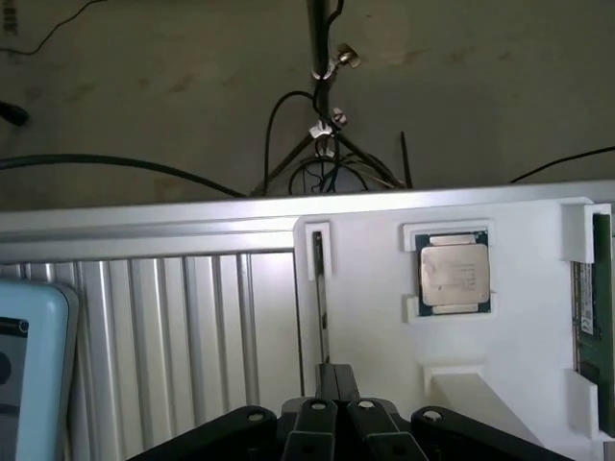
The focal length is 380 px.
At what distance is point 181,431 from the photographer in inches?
10.78

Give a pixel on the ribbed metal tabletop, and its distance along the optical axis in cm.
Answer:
(182, 327), 26.9 cm

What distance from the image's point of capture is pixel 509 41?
1.069 metres

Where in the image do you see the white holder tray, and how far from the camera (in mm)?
[518, 327], 248 mm

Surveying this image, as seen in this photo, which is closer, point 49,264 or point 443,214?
point 443,214

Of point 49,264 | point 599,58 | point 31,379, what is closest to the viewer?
point 31,379

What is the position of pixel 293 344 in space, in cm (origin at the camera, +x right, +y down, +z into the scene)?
(-0.9, 7.7, 26.5)

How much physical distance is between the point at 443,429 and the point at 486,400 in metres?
0.140

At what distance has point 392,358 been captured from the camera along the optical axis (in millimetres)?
254

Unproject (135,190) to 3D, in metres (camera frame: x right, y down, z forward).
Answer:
(-0.514, -0.133, 1.126)

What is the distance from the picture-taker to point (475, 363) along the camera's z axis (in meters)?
0.251

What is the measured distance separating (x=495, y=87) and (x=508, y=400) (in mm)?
1055

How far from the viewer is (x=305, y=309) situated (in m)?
0.260

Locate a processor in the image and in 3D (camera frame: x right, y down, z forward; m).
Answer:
(455,273), at (0.093, 0.024, 0.237)

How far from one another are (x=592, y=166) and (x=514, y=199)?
106.3 centimetres

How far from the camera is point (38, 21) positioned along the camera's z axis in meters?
1.131

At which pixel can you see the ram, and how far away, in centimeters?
(594, 289), 22.8 centimeters

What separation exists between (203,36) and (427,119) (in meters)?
0.702

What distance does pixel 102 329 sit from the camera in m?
0.271

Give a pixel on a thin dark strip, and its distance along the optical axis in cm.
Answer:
(319, 289), 23.3 cm

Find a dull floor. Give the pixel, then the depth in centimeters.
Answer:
[144,86], 112.2 centimeters

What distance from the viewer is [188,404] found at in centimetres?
27.2

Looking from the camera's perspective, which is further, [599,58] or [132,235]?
[599,58]
